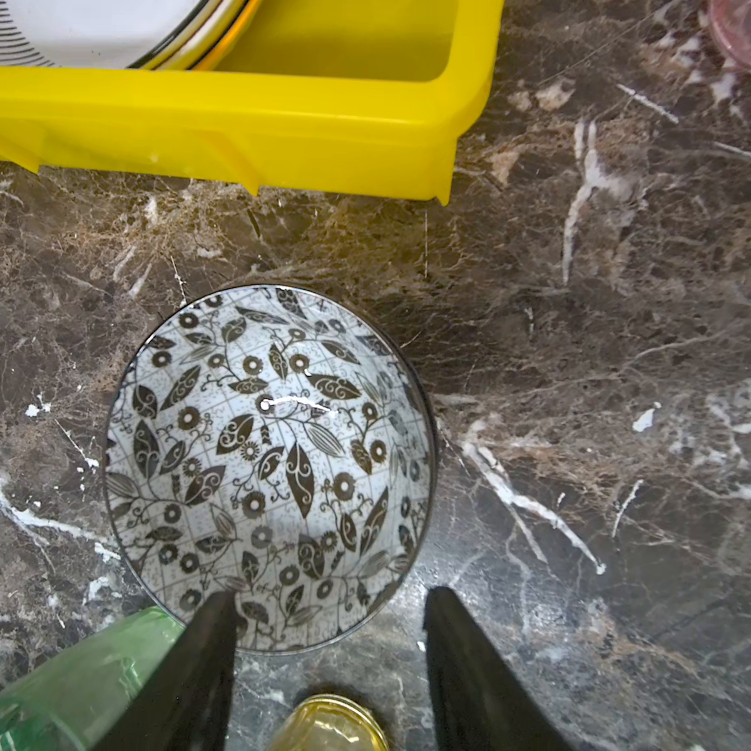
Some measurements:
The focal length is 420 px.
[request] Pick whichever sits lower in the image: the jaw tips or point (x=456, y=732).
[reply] Point (x=456, y=732) is lower in the image.
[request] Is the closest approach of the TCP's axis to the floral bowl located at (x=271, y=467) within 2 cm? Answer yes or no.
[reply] no
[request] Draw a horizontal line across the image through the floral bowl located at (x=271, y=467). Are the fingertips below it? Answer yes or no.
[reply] Yes.
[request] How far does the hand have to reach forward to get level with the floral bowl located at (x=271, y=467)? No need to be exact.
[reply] 0.09 m more.
